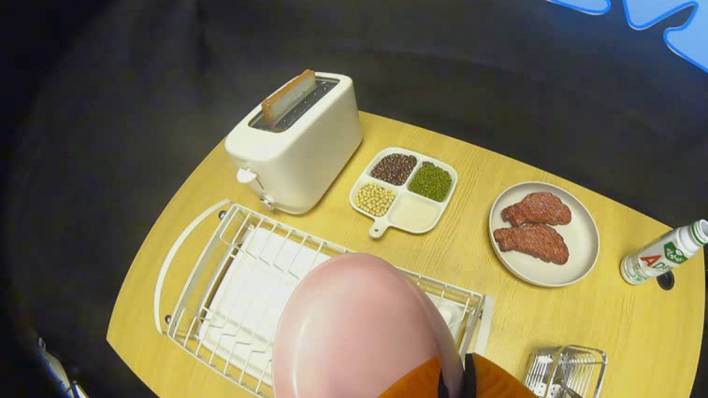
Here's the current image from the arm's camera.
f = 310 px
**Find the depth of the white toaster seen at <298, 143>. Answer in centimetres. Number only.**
41.7

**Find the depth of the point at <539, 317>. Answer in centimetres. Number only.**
34.8

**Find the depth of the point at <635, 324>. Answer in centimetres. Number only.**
29.4

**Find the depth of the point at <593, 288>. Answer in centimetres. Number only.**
35.4

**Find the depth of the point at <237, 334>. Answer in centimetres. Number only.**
39.6

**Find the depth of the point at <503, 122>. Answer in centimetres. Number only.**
51.7

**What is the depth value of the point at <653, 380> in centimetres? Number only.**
21.9

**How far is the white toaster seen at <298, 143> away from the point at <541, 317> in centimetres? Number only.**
44.7

